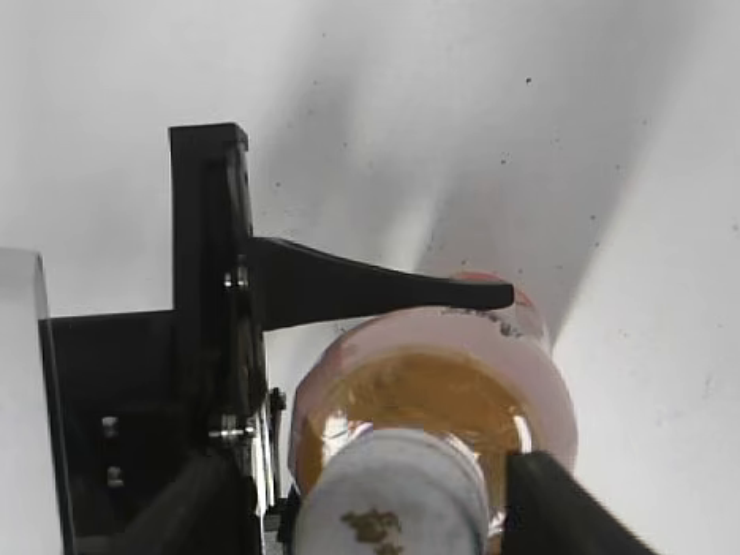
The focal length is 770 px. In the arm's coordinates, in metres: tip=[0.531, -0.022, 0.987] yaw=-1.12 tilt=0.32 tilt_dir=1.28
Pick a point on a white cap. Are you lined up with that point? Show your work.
White cap: pixel (389, 538)
Spot straight below the gripper: (369, 513)
Error right in the picture ≈ 0.006 m
Error up in the picture ≈ 0.004 m
Picture right, in the arm's axes = (cos(yaw), sin(yaw)) = (cos(-1.12), sin(-1.12)) = (0.436, -0.900)
Picture up, in the arm's axes = (-sin(yaw), cos(yaw)) = (0.900, 0.436)
Move = error right × picture right + error up × picture up = 0.006 × (0.436, -0.900) + 0.004 × (0.900, 0.436) = (0.006, -0.004) m
Goal = tip + move = (0.531, -0.022) + (0.006, -0.004) = (0.537, -0.026) m
Length of the move = √(0.006² + (-0.004)²) = 0.007 m
Lined up (within 0.02 m)? 0.007 < 0.02, so yes
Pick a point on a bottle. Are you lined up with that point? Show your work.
Bottle: pixel (413, 410)
Spot straight below the gripper: (369, 513)
Error right in the picture ≈ 0.003 m
Error up in the picture ≈ 0.010 m
Picture right, in the arm's axes = (cos(yaw), sin(yaw)) = (cos(-1.12), sin(-1.12)) = (0.436, -0.900)
Picture up, in the arm's axes = (-sin(yaw), cos(yaw)) = (0.900, 0.436)
Move = error right × picture right + error up × picture up = 0.003 × (0.436, -0.900) + 0.010 × (0.900, 0.436) = (0.010, 0.002) m
Goal = tip + move = (0.531, -0.022) + (0.010, 0.002) = (0.541, -0.020) m
Length of the move = √(0.010² + 0.002²) = 0.010 m
Lined up (within 0.02 m)? 0.010 < 0.02, so yes
